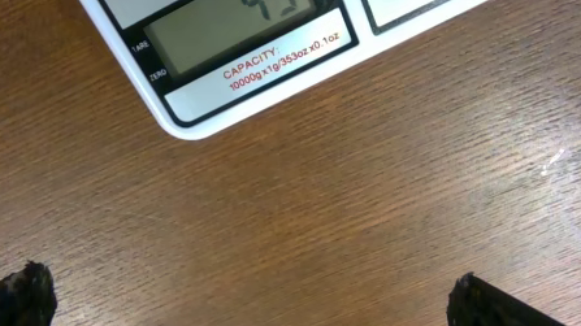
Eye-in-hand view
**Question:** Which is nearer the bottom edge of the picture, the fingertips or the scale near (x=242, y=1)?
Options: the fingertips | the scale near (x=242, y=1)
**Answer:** the fingertips

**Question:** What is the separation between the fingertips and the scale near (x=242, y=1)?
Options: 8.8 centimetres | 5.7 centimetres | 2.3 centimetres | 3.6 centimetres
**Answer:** 8.8 centimetres

